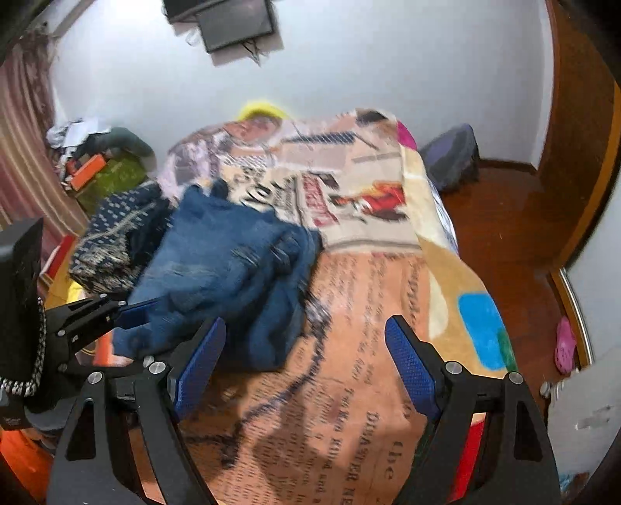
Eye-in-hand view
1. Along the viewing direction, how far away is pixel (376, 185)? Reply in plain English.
I'd say 49.9 centimeters.
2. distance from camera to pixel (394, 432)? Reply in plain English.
Approximately 13.5 centimeters.
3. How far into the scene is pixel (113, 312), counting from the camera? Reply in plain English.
Around 14.3 centimeters.
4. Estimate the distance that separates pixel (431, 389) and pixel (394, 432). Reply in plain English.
Roughly 11.5 centimeters in a straight line.
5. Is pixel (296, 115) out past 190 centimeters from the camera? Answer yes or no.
No.
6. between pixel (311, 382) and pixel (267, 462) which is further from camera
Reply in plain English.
Pixel (311, 382) sits farther back.
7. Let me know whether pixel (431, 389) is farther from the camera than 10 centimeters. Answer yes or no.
No.
